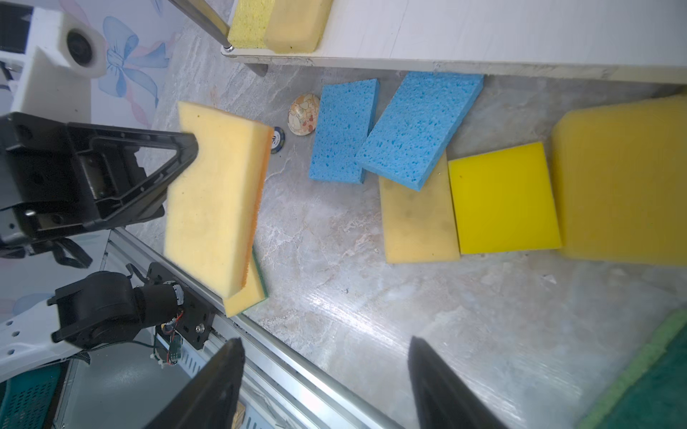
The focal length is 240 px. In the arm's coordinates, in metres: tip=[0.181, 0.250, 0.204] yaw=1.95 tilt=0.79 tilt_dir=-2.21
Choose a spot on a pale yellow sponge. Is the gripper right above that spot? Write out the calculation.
Pale yellow sponge: pixel (418, 222)
Spot straight below the gripper: (406, 293)
Offset right in the image ≈ 0.021 m
Offset up in the image ≈ 0.068 m
Image right, in the arm's axes = (cos(yaw), sin(yaw)) = (cos(1.95), sin(1.95)) = (-0.370, 0.929)
Image up, in the arm's axes = (-sin(yaw), cos(yaw)) = (-0.929, -0.370)
Move = offset right × image right + offset up × image up = 0.021 × (-0.370, 0.929) + 0.068 × (-0.929, -0.370) = (-0.071, -0.006) m
Target = tip + move = (0.181, 0.250) + (-0.071, -0.006) = (0.110, 0.244) m
Length of the move = √((-0.071)² + (-0.006)²) = 0.071 m
Lined up (within 0.02 m)? 0.071 ≥ 0.02, so no
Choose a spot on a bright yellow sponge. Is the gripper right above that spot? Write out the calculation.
Bright yellow sponge: pixel (504, 207)
Spot straight below the gripper: (406, 293)
Offset right in the image ≈ 0.092 m
Offset up in the image ≈ 0.074 m
Image right, in the arm's axes = (cos(yaw), sin(yaw)) = (cos(1.95), sin(1.95)) = (-0.370, 0.929)
Image up, in the arm's axes = (-sin(yaw), cos(yaw)) = (-0.929, -0.370)
Move = offset right × image right + offset up × image up = 0.092 × (-0.370, 0.929) + 0.074 × (-0.929, -0.370) = (-0.103, 0.058) m
Target = tip + move = (0.181, 0.250) + (-0.103, 0.058) = (0.078, 0.308) m
Length of the move = √((-0.103)² + 0.058²) = 0.118 m
Lined up (within 0.02 m)? 0.118 ≥ 0.02, so no
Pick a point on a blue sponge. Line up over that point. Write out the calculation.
Blue sponge: pixel (402, 149)
Spot straight below the gripper: (406, 293)
Offset right in the image ≈ 0.013 m
Offset up in the image ≈ 0.135 m
Image right, in the arm's axes = (cos(yaw), sin(yaw)) = (cos(1.95), sin(1.95)) = (-0.370, 0.929)
Image up, in the arm's axes = (-sin(yaw), cos(yaw)) = (-0.929, -0.370)
Move = offset right × image right + offset up × image up = 0.013 × (-0.370, 0.929) + 0.135 × (-0.929, -0.370) = (-0.130, -0.038) m
Target = tip + move = (0.181, 0.250) + (-0.130, -0.038) = (0.051, 0.212) m
Length of the move = √((-0.130)² + (-0.038)²) = 0.135 m
Lined up before the move (within 0.02 m)? 0.135 ≥ 0.02, so no
